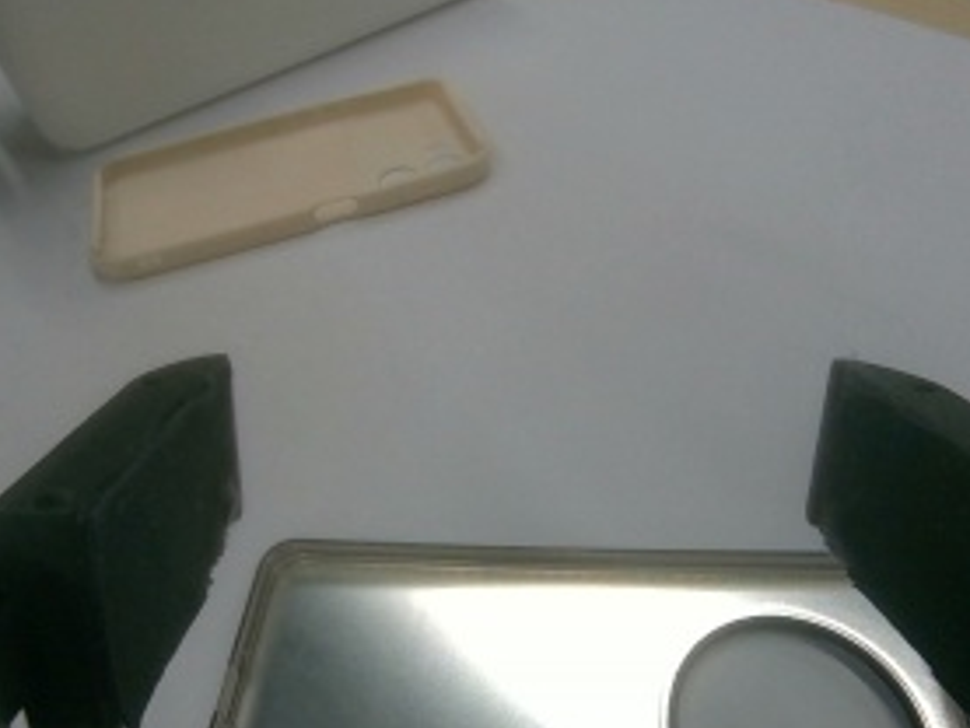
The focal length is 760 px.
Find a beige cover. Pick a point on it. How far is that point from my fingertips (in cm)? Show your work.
Where the fingertips would meet: at (514, 390), depth ≈ 11.2 cm
Beige cover: at (201, 197), depth ≈ 33.1 cm
Forward = object depth - fingertip depth = 33.1 - 11.2 = 21.9 cm
Right of the fingertips ≈ -11.9 cm
Down from the fingertips ≈ -7.1 cm
Distance = sqrt(forward^2 + right^2 + down^2) = sqrt(21.9^2 + (-11.9)^2 + (-7.1)^2) = 25.9 cm
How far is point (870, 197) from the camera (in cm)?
28.8
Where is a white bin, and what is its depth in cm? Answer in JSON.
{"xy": [131, 19], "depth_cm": 33.9}
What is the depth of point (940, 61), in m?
0.35
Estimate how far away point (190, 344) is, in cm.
27.2
